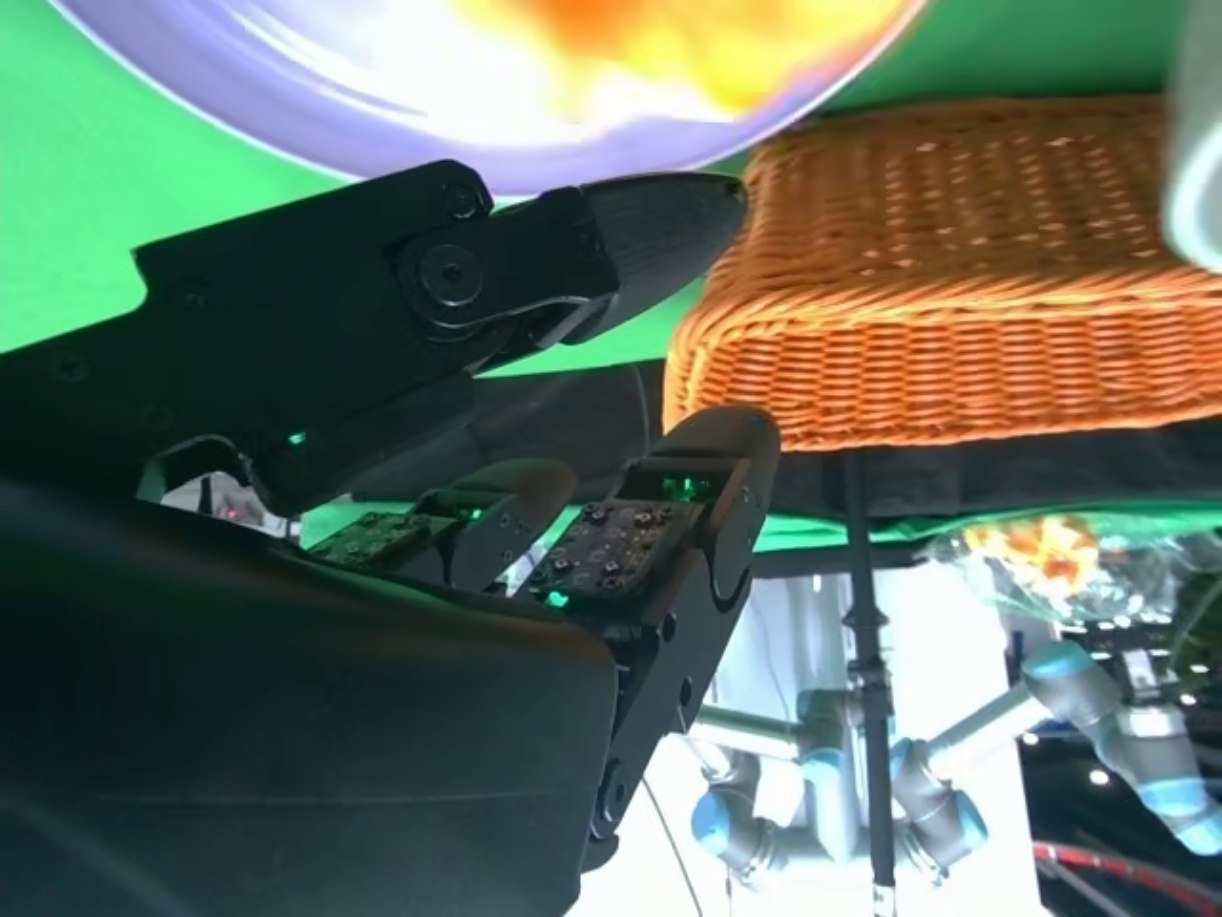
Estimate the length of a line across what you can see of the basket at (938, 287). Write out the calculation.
True span ≈ 13.3 cm
Edge pixels: (704, 287), (1175, 259)
Span in pixels = √((1175 - 704)² + (287 - 259)²) = 472 px
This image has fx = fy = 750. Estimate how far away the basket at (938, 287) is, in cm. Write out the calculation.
Distance = focal length · true span / span in pixels = 750 · 13.3 / 472 = 21.1 cm
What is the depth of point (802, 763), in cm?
131.0
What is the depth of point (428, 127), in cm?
23.5
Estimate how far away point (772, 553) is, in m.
1.111
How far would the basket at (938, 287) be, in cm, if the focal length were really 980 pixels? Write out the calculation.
Distance = focal length · true span / span in pixels = 980 · 13.3 / 472 = 27.6 cm
